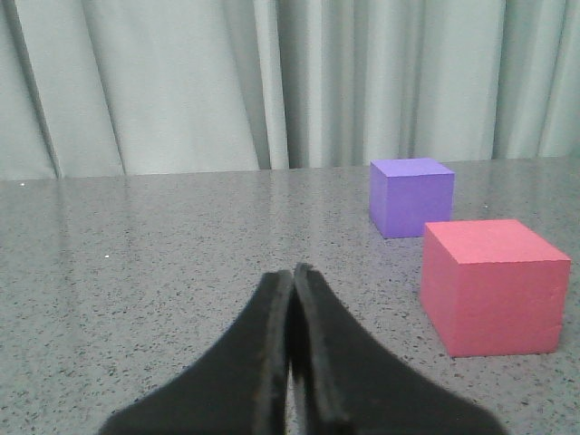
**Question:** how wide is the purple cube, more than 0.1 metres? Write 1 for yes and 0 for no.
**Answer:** 0

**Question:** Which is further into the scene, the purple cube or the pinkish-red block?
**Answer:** the purple cube

